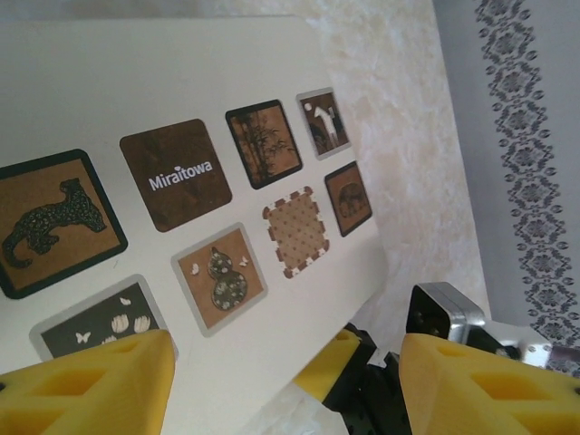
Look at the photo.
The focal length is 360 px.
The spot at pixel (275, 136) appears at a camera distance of 18.5 centimetres.
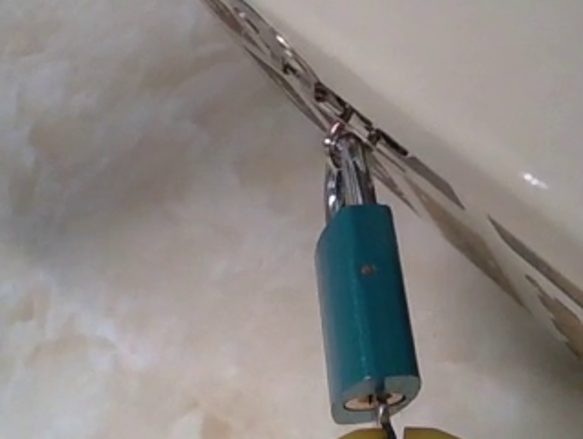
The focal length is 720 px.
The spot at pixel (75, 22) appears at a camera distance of 34.8 centimetres.
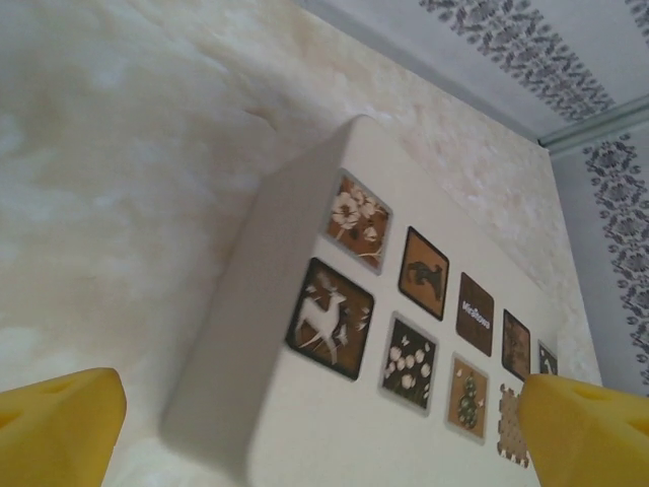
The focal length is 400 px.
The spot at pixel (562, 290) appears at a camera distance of 58.0 centimetres.
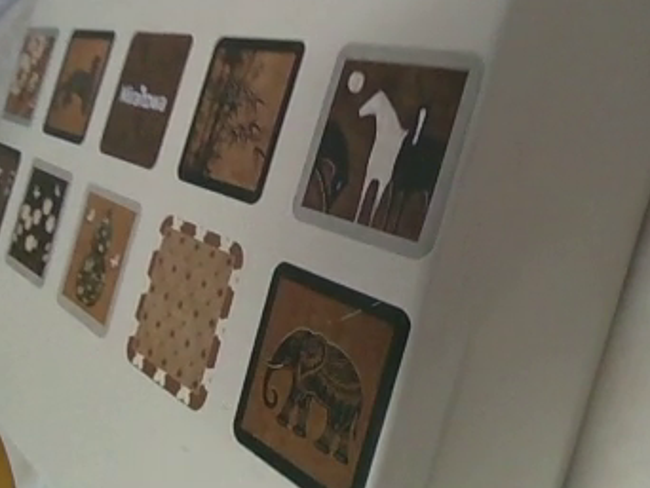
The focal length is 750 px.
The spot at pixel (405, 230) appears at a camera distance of 13.7 centimetres.
